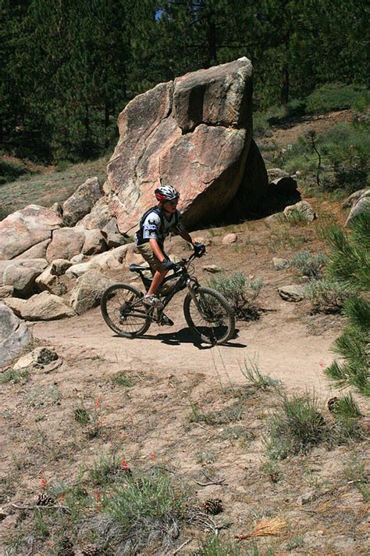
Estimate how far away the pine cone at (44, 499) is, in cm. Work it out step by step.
Edge pixels: (35, 500), (54, 500)
Physical span ~ 13.0 cm
Apparent span = 54 - 35 = 19 px
Focal length ~ 580 px
Depth = focal length * physical span / apparent span = 580 * 13.0 / 19 = 396.8 cm
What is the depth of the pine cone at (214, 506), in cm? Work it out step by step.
Edge pixels: (202, 506), (222, 506)
Physical span ~ 12.5 cm
Apparent span = 222 - 202 = 20 px
Depth = focal length * physical span / apparent span = 580 * 12.5 / 20 = 362.5 cm
